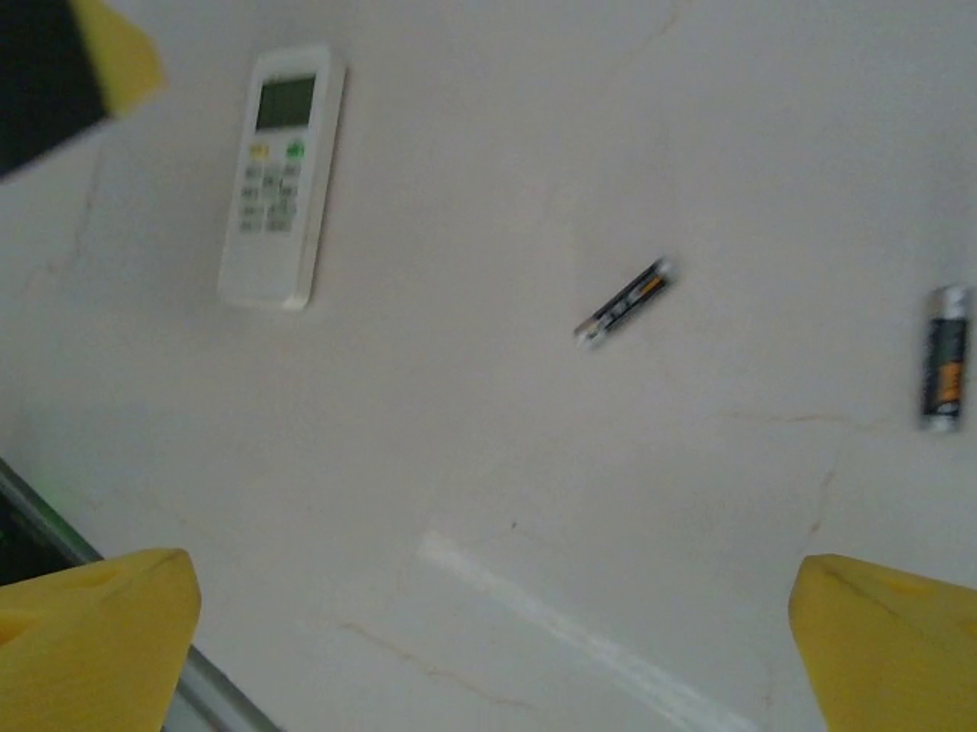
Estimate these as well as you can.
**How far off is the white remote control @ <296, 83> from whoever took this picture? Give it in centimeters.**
29.7

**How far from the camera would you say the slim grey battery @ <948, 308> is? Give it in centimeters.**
17.3

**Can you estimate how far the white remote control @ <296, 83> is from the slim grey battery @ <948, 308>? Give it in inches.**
11.4

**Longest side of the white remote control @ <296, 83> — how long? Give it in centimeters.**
13.1

